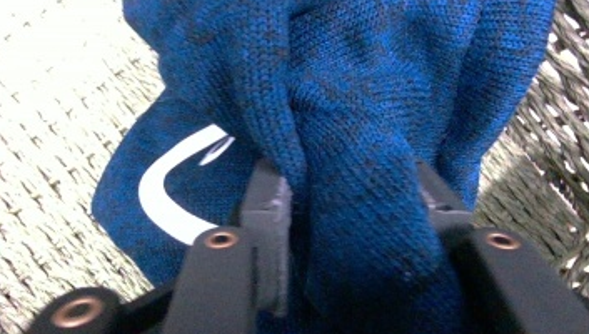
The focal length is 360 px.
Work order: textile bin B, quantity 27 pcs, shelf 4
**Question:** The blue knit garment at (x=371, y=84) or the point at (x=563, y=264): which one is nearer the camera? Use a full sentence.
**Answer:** Of the blue knit garment at (x=371, y=84) and the point at (x=563, y=264), the one in front from the camera's view is the blue knit garment at (x=371, y=84).

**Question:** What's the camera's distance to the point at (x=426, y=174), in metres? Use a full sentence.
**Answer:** The depth at the point at (x=426, y=174) is 0.087 m.

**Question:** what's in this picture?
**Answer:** A close-up of dark gripper fingers around a bunched-up blue knit fabric item with a white curved mark, over a pale woven surface.

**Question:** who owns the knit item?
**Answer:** Can't tell from the photo.

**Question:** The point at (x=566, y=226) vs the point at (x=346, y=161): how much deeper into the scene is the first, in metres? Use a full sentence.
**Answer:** In this image, the point at (x=566, y=226) is behind the point at (x=346, y=161) by roughly 0.097 m.

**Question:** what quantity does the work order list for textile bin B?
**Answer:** 27 pcs

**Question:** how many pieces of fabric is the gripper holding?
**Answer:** It looks to be holding one piece of fabric.

